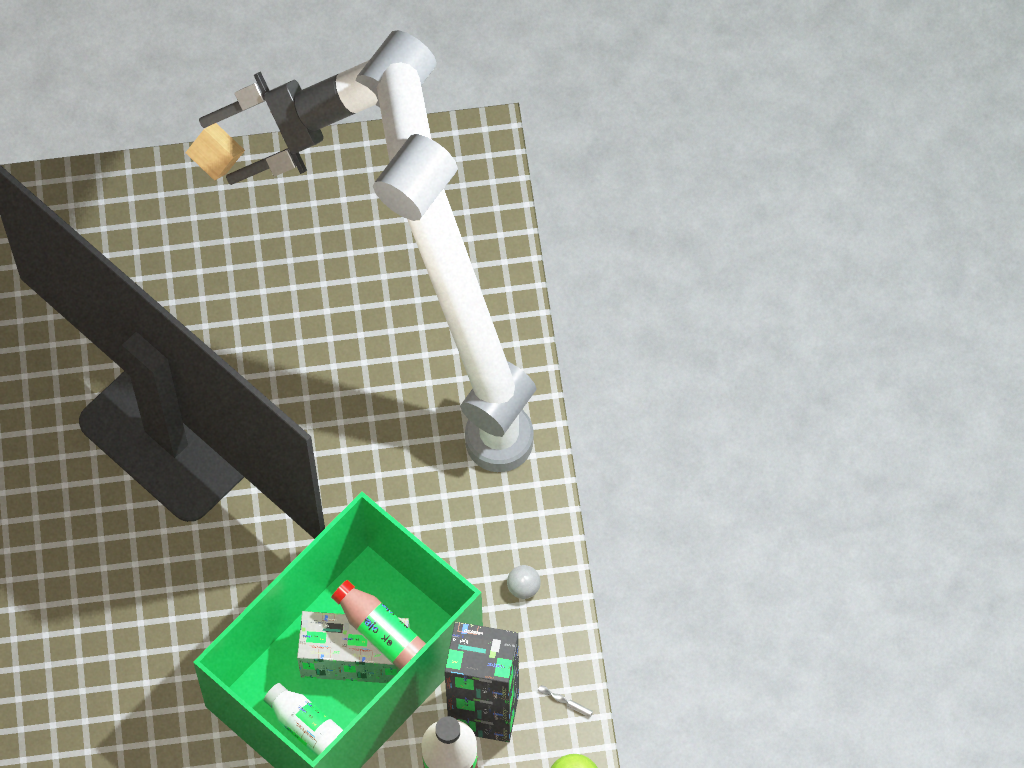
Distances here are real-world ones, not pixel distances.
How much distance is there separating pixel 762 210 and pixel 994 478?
0.59 m

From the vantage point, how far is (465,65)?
5.71 meters

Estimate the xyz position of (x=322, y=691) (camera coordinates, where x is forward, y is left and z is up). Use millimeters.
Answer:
(4279, 239, -387)

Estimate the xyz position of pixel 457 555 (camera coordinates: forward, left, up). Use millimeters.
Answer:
(4356, 70, -220)

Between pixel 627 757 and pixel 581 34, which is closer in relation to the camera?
pixel 627 757

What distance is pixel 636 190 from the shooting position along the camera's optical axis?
5.62 metres

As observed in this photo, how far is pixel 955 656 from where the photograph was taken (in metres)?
5.28

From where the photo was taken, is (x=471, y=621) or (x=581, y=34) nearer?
(x=471, y=621)

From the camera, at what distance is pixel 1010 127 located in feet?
18.57

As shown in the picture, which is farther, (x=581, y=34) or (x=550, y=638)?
(x=581, y=34)

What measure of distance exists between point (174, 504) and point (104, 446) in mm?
124

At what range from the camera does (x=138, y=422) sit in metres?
4.42

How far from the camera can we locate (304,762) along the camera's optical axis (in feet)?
13.38

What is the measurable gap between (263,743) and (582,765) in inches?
15.48

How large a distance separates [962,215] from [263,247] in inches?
59.40

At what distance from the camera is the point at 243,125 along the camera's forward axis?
223.20 inches

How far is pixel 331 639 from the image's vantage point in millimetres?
4228
